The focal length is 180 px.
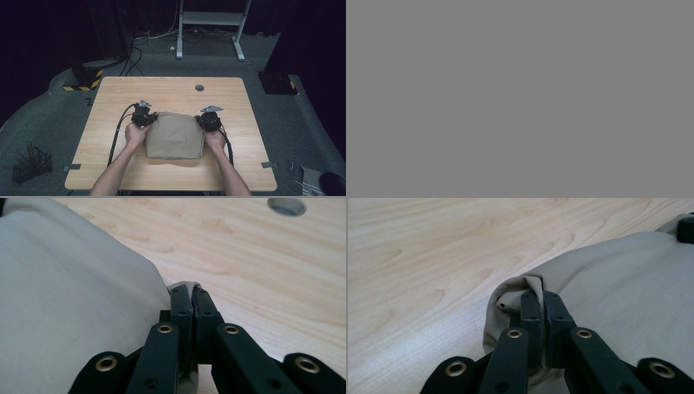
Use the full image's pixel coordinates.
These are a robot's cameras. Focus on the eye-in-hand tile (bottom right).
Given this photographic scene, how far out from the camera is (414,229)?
7.52 inches

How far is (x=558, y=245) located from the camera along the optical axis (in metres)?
0.210

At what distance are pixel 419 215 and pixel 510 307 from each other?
181 mm

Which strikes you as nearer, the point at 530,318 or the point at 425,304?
the point at 530,318

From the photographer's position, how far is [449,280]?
0.169m

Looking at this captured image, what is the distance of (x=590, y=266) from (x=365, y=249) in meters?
0.207

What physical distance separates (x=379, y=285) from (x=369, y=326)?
0.124 feet

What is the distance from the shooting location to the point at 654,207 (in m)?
0.280

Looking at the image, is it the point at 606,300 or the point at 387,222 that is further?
the point at 387,222

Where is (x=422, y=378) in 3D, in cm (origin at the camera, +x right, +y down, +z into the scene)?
(-7.2, 6.0, 12.8)

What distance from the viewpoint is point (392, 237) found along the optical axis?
18.2cm

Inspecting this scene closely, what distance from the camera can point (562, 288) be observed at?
0.404 ft

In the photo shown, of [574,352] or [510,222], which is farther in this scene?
[510,222]

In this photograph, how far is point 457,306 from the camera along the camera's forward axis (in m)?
0.157

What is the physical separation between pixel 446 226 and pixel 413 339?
5.03 inches

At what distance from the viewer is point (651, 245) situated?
159mm

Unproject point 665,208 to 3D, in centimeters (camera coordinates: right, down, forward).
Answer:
(23.3, -14.2, 28.3)
